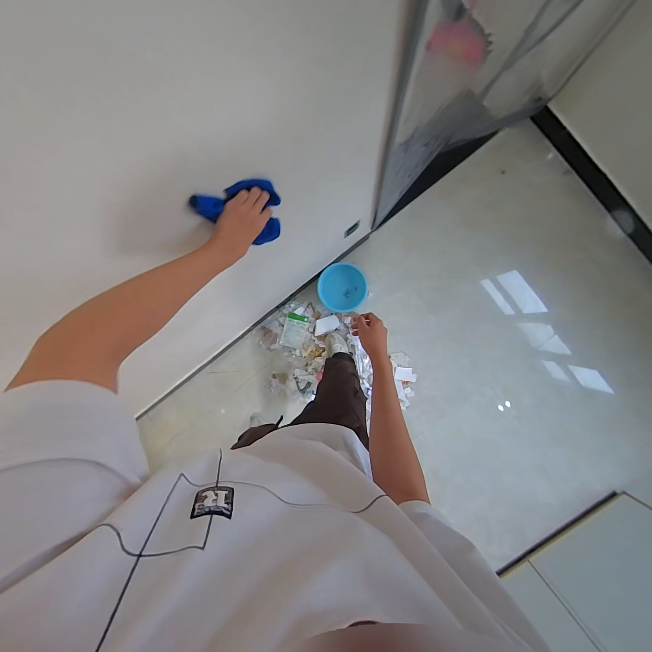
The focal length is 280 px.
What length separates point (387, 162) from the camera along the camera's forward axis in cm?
108.4

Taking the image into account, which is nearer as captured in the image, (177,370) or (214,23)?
(214,23)

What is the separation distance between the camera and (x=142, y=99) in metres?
0.361

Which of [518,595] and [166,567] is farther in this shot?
[518,595]

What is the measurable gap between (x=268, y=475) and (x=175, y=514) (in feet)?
0.386

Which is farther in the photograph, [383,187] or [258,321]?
[258,321]

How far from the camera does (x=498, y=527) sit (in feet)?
4.784

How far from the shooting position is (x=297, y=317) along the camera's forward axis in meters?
1.471

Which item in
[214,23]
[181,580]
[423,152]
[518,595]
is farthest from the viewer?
[518,595]

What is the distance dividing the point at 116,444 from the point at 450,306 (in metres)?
1.931

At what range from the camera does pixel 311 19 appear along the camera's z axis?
0.485 m

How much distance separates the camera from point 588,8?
88.0 centimetres

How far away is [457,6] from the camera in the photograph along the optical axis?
3.886 ft

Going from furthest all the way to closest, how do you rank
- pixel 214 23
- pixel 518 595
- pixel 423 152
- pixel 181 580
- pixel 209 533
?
pixel 518 595, pixel 423 152, pixel 214 23, pixel 209 533, pixel 181 580

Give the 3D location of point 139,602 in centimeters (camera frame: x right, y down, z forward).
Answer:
(-11.3, 16.8, 16.8)

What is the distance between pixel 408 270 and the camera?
1.398 metres

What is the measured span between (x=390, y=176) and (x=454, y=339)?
1.064 m

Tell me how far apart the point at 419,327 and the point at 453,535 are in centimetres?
126.8

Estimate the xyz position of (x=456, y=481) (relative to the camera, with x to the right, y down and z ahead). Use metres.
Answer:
(0.748, 0.890, 1.578)

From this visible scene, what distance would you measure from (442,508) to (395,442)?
1.502m

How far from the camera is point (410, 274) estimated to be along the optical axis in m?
1.395

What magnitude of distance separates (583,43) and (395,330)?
1330mm

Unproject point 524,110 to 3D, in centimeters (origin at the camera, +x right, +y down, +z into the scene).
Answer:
(96.9, -105.2, 134.7)
